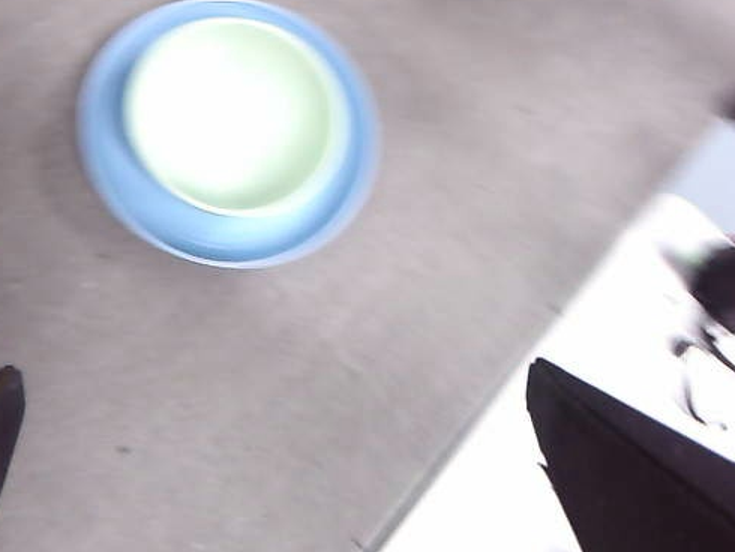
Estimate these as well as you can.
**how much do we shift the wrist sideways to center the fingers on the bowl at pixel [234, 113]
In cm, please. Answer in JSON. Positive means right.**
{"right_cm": -3.3}

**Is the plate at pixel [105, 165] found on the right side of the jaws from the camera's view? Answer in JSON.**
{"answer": false}

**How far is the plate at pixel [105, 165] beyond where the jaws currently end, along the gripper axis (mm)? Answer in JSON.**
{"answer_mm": 332}

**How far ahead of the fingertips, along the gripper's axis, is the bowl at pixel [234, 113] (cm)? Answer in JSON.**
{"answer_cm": 38.8}

